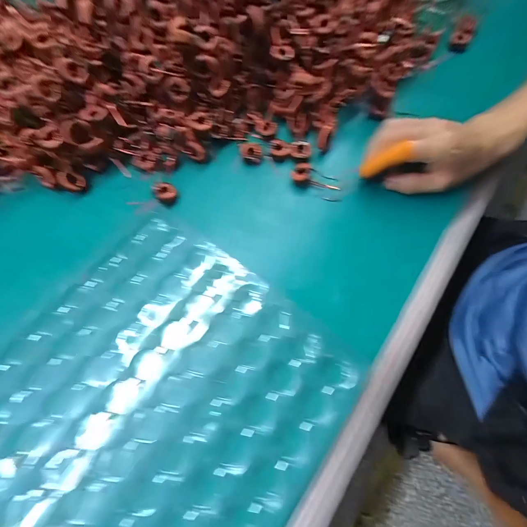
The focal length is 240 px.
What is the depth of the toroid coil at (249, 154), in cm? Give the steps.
Endpoints: (239, 152), (263, 152)
Physical size ≈ 2.9 cm
Apparent size = 263 − 239 = 24 px
Distance = focal length × physical size ÷ apparent size = 240 × 2.9 ÷ 24 = 29.0 cm
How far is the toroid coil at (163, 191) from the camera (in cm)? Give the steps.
Endpoints: (152, 192), (177, 192)
Physical size ≈ 2.9 cm
Apparent size = 177 − 152 = 25 px
Distance = focal length × physical size ÷ apparent size = 240 × 2.9 ÷ 25 = 27.8 cm
